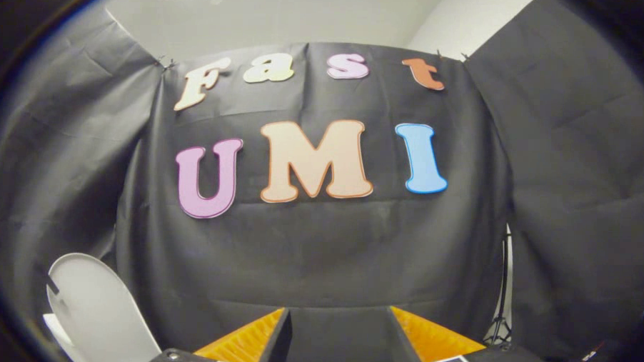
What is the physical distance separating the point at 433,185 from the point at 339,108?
1.578 ft

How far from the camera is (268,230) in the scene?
2.172 ft

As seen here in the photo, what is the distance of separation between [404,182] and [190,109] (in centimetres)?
100.2

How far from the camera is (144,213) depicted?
2.264 ft

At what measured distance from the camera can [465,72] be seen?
100.5 centimetres

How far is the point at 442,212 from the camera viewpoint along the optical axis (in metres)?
0.680

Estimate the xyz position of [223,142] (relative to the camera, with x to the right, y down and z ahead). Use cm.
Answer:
(-37.1, -17.5, 80.5)

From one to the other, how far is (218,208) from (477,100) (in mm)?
1239

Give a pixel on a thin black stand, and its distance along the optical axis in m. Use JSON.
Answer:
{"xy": [503, 302], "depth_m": 0.541}

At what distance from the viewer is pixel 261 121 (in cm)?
84.1

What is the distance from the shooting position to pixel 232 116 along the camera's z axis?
86.1 cm

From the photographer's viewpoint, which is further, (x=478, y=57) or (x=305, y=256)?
(x=478, y=57)

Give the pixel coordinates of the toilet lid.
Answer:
[102, 320]

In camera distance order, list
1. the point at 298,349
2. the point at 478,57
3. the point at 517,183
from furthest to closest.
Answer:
the point at 478,57, the point at 517,183, the point at 298,349

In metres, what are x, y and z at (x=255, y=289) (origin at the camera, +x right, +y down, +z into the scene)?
(-0.204, 0.356, 0.583)

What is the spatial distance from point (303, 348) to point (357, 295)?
0.257m

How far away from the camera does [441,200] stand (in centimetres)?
70.5

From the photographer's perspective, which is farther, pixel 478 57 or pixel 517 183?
pixel 478 57

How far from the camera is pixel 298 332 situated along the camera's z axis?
516mm
